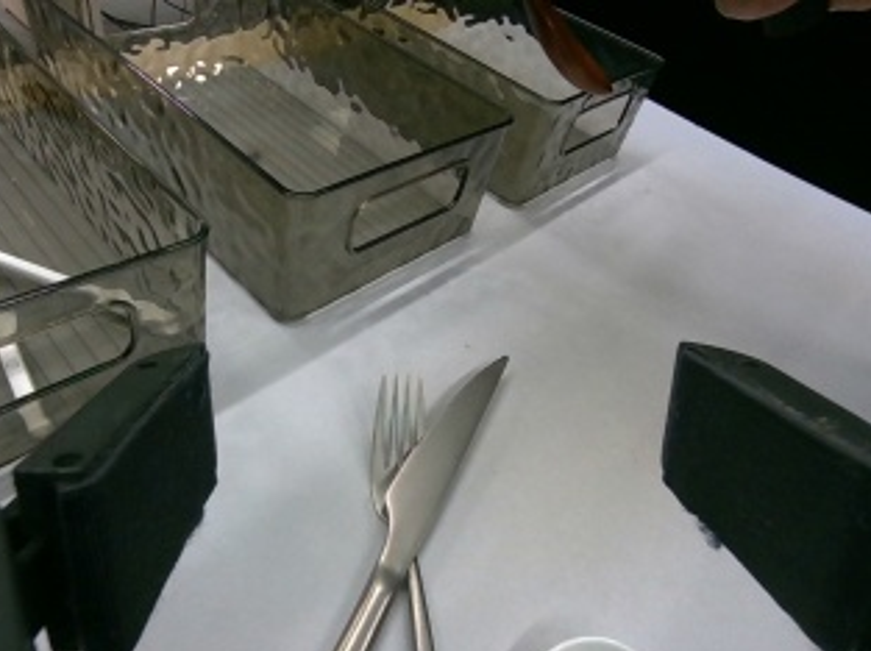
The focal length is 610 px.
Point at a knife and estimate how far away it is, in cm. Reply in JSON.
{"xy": [418, 488], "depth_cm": 24.1}
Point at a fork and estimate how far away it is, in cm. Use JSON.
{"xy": [399, 427], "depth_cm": 26.7}
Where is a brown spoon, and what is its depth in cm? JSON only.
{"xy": [571, 57], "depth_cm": 27.5}
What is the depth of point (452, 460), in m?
0.253
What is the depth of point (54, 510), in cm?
6.4
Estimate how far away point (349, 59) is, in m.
0.394
